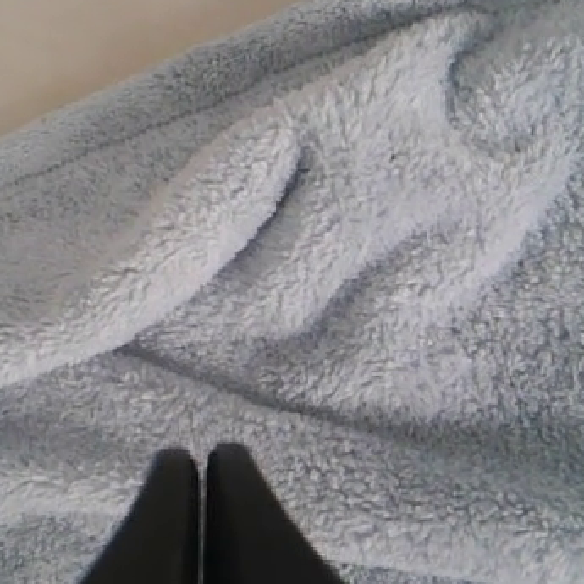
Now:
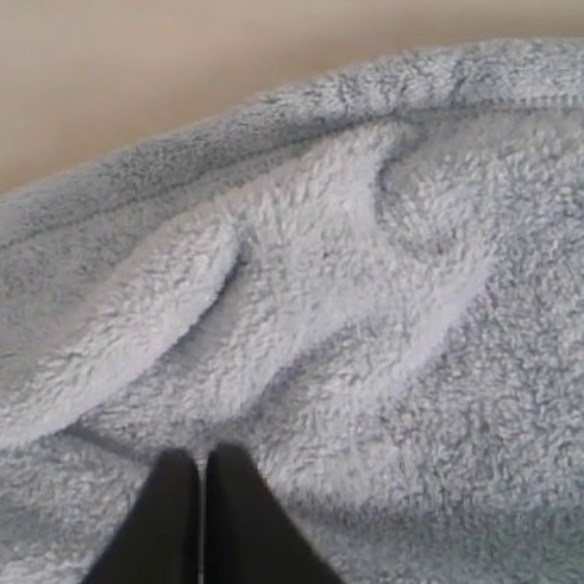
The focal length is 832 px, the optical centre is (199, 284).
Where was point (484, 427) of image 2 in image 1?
[565, 335]
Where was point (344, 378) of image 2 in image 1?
[413, 288]
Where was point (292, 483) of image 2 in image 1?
[358, 398]
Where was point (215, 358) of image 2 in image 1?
[276, 272]
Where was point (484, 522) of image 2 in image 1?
[564, 433]
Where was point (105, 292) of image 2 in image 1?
[160, 204]
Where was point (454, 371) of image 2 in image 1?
[532, 278]
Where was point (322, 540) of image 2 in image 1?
[391, 455]
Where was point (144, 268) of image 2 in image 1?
[200, 178]
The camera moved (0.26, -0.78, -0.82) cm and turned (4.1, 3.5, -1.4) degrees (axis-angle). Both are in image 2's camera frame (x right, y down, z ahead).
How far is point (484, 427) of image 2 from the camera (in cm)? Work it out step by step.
In image 1: (565, 335)
Lens distortion: small
Corrected for the turn = (565, 335) rotated by (-4.1, -3.5, 1.4) degrees = (506, 401)
Shift in y = 401 - 427 = -26 px
Pixels from centre = 401 - 284 = 117 px
Depth = (focal length * move down - pixels from centre * move ahead) / shift = (832 * (-0.78) - 117 * (-0.82)) / (-26) = (-648.96 - (-95.94)) / (-26) = -553.02 / (-26) = 21.3 cm
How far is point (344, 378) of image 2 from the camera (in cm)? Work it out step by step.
In image 1: (413, 288)
Lens distortion: small
Corrected for the turn = (413, 288) rotated by (-4.1, -3.5, 1.4) degrees = (359, 352)
Shift in y = 352 - 378 = -26 px
Pixels from centre = 352 - 284 = 68 px
Depth = (focal length * move down - pixels from centre * move ahead) / shift = (832 * (-0.78) - 68 * (-0.82)) / (-26) = (-648.96 - (-55.76)) / (-26) = -593.2 / (-26) = 22.8 cm
